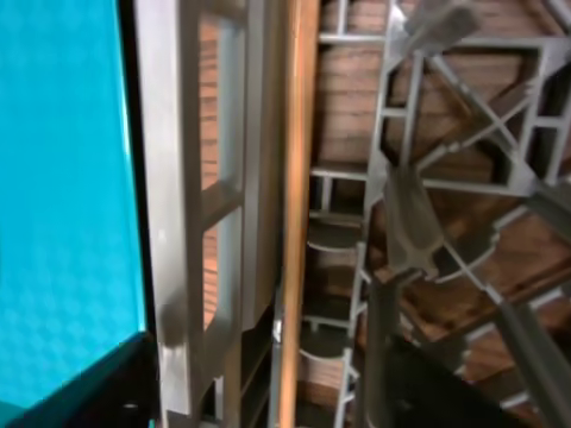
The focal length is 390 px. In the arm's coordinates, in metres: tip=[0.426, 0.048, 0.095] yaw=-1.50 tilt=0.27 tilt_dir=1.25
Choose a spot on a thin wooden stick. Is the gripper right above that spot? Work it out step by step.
Thin wooden stick: at (303, 23)
Going straight down, the gripper lands at: (312, 240)
Gap right in the image ≈ -0.006 m
Gap up in the image ≈ 0.084 m
Image right, in the arm's axes = (cos(yaw), sin(yaw)) = (cos(-1.50), sin(-1.50)) = (0.071, -0.997)
Image up, in the arm's axes = (-sin(yaw), cos(yaw)) = (0.997, 0.071)
Move = gap right × image right + gap up × image up = -0.006 × (0.071, -0.997) + 0.084 × (0.997, 0.071) = (0.083, 0.012) m
Target = tip + move = (0.426, 0.048) + (0.083, 0.012) = (0.509, 0.060) m
Distance to move = √(0.083² + 0.012²) = 0.084 m
Lined up (within 0.02 m)? 0.084 ≥ 0.02, so no
